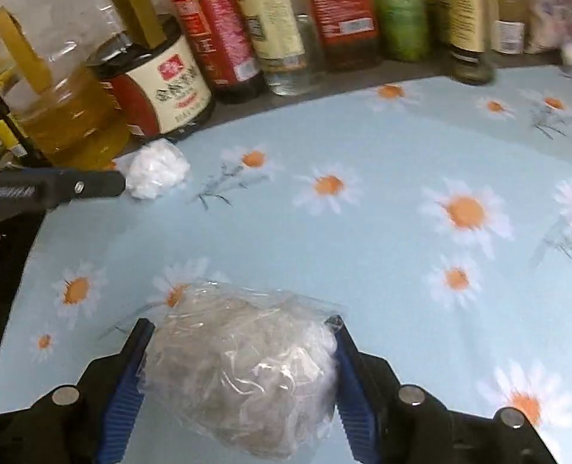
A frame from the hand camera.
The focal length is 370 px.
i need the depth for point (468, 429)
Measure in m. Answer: 0.068 m
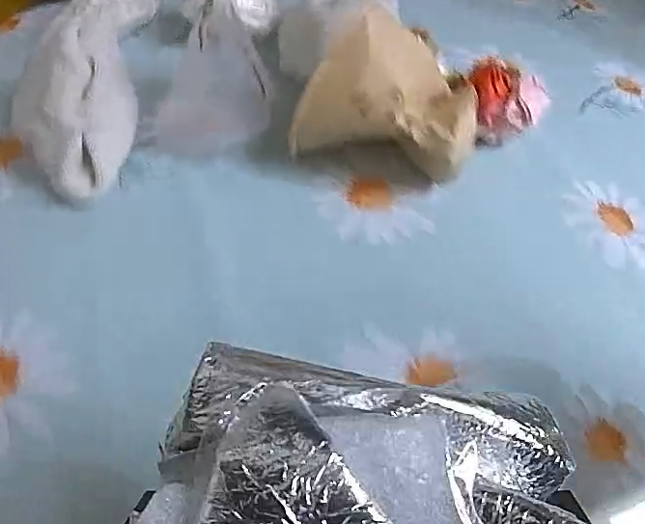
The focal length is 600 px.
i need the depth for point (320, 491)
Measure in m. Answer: 0.082 m
